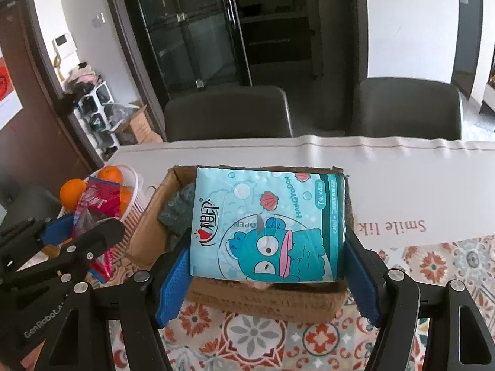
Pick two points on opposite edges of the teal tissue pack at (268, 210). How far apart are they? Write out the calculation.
Real size ~ 5.0 cm
Edges: (266, 282), (270, 171)
Size in the image = sqrt((270 - 266)**2 + (282 - 171)**2) = 111 px
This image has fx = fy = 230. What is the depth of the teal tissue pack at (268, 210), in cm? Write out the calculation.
Distance from the camera = focal length * real size / size in the image = 230 * 5.0 / 111 = 10.4 cm
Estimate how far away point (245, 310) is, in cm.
24.2
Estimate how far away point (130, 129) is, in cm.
148.8
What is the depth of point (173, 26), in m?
1.212
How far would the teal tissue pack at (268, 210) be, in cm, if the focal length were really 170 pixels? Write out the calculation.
Distance from the camera = focal length * real size / size in the image = 170 * 5.0 / 111 = 7.7 cm
